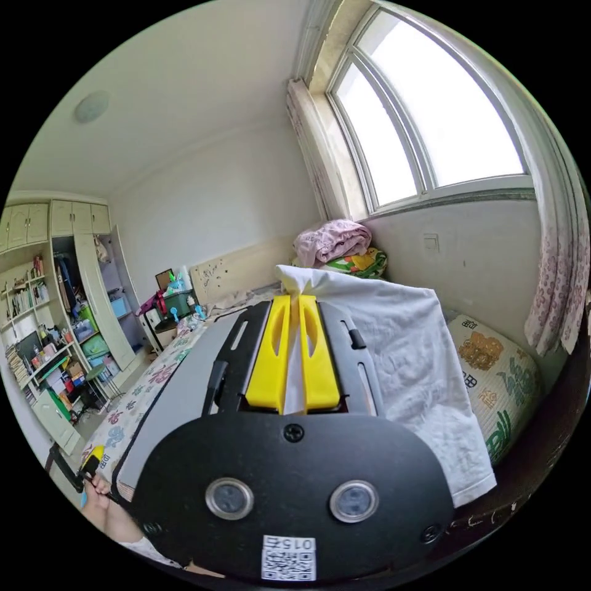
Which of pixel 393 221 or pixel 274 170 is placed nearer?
pixel 393 221

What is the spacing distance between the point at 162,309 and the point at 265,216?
7.124 feet

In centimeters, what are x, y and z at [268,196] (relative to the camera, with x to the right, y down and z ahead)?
(-39.6, -158.8, 229.0)

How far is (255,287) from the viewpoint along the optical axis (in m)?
2.70

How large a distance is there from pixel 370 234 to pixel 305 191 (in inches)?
53.70

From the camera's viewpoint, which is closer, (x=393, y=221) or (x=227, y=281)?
(x=393, y=221)

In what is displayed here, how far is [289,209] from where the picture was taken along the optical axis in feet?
7.80

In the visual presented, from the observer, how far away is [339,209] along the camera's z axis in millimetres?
1834

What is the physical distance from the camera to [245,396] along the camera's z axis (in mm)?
61

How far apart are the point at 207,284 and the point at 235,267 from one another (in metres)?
0.55

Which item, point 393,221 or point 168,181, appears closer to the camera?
point 393,221

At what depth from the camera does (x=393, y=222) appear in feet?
4.21

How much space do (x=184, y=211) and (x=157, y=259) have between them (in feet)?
2.99

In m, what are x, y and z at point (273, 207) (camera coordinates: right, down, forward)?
(-0.322, -1.412, 2.351)

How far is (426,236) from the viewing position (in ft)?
3.27

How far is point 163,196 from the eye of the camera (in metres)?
2.03

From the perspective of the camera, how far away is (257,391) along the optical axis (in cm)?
6.3

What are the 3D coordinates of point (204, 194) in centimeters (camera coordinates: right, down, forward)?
(-140.5, -166.4, 216.3)

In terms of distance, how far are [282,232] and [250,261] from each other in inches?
25.49

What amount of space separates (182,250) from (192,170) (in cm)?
131.9

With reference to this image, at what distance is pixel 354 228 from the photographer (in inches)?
61.40
